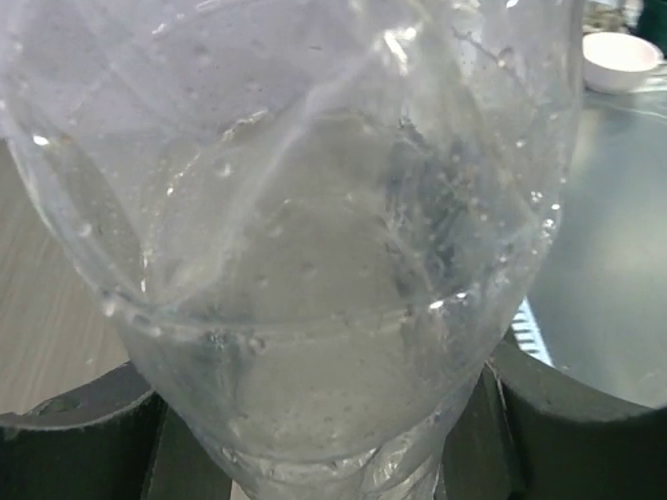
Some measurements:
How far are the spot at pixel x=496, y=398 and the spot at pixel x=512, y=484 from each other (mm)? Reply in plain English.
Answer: The real-world distance between the spot at pixel x=496, y=398 and the spot at pixel x=512, y=484 is approximately 14 mm.
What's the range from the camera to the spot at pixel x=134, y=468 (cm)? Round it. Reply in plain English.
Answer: The spot at pixel x=134, y=468 sits 7 cm from the camera.
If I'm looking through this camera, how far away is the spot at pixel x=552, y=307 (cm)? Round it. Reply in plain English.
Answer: The distance from the camera to the spot at pixel x=552, y=307 is 51 cm.
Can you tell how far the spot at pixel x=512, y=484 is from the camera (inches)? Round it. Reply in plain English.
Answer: From where the picture was taken, the spot at pixel x=512, y=484 is about 3 in away.
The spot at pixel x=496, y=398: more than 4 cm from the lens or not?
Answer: Yes
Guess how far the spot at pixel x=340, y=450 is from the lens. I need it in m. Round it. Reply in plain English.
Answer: The spot at pixel x=340, y=450 lies at roughly 0.06 m from the camera.
